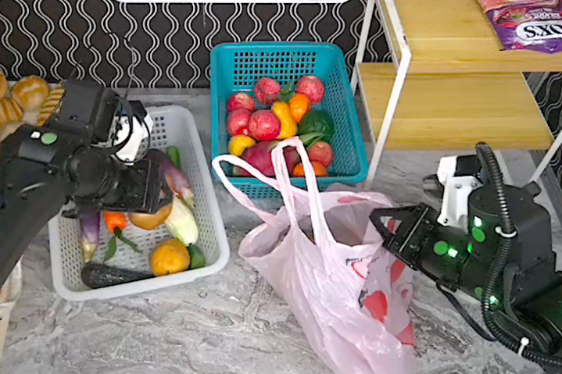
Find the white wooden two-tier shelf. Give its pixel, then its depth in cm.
(444, 65), 80.5 cm
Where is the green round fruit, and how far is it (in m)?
(315, 124), 1.095 m
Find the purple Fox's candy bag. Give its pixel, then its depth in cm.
(539, 15), 82.2 cm
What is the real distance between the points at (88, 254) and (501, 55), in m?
0.700
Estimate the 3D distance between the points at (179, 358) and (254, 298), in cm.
15.3
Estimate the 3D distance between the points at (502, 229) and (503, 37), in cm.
40.6
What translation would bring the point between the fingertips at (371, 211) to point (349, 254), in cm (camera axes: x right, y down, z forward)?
-3.7, 4.8, -3.7
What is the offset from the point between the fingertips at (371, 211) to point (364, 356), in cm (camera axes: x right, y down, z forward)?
0.2, 19.8, 4.3
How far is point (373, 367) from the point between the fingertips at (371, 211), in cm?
22.0
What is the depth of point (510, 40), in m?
0.810
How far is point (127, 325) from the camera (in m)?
0.915
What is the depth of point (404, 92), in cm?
83.1
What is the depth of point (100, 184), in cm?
68.8
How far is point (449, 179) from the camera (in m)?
0.671
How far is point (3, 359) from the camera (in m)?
0.882
